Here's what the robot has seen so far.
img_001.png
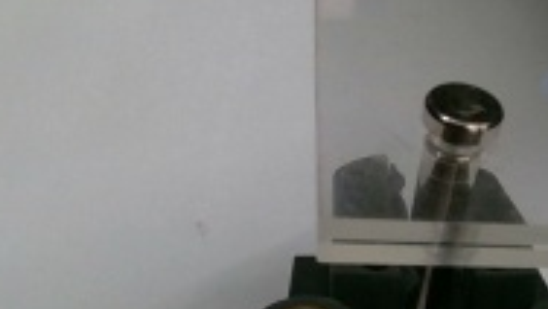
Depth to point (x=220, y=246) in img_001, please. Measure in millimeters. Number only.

131

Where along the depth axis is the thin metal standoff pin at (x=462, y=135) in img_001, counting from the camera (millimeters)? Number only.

82

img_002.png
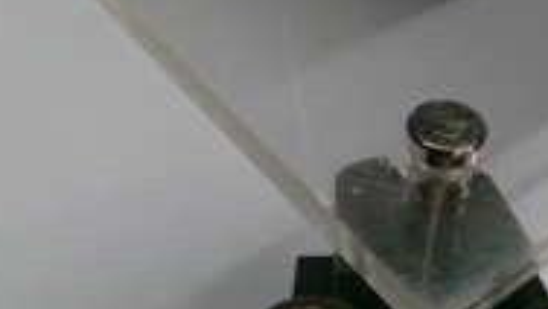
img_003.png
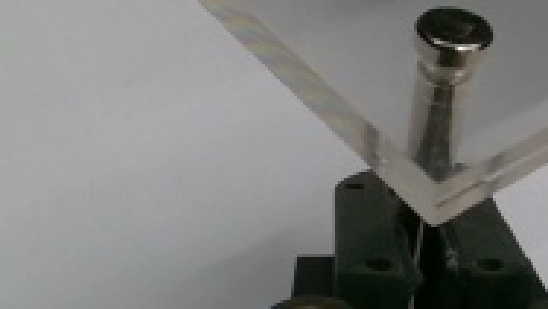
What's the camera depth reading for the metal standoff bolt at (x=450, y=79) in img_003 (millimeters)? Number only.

86

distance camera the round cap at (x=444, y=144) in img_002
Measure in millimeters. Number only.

79

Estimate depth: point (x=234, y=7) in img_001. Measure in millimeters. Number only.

184

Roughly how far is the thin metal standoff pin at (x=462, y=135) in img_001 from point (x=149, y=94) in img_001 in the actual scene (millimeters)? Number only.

95

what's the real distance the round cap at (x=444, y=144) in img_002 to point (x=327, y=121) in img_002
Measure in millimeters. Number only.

68

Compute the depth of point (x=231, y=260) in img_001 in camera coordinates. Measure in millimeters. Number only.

129

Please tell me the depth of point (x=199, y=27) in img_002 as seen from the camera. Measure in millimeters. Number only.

167

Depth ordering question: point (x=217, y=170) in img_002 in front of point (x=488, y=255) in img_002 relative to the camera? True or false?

False.

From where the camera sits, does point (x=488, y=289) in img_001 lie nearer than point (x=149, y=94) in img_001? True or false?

True.

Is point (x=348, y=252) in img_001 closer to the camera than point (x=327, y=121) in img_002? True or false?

True.

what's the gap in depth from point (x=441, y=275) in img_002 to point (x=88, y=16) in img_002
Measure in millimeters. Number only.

94

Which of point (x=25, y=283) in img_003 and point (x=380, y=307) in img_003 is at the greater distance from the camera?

point (x=25, y=283) in img_003

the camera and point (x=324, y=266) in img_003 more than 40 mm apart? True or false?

True.

